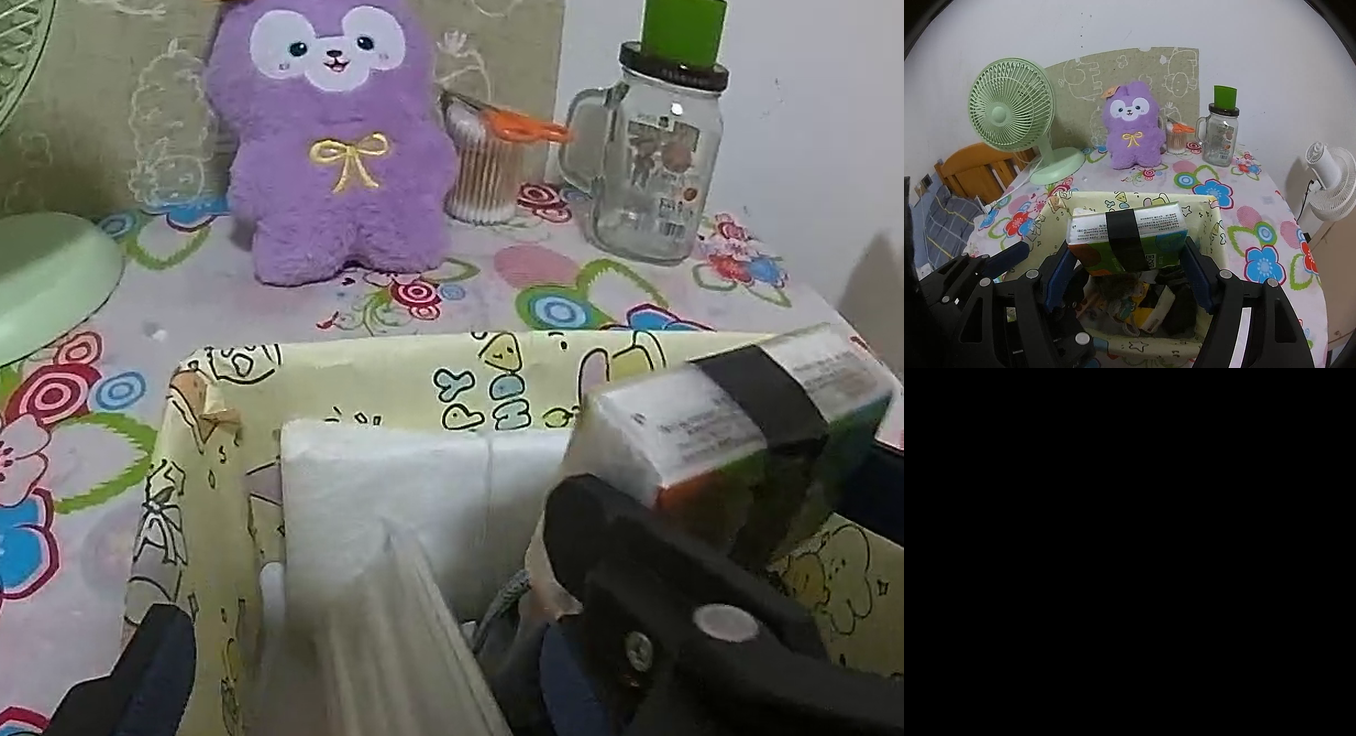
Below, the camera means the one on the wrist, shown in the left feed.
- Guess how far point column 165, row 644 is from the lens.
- 3.4 inches or so.
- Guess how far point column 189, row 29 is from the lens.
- 15.9 inches or so.
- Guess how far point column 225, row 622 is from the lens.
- 6.2 inches or so.
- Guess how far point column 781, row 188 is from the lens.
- 24.8 inches or so.
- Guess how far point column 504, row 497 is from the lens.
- 7.3 inches or so.
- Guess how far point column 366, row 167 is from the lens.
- 14.5 inches or so.
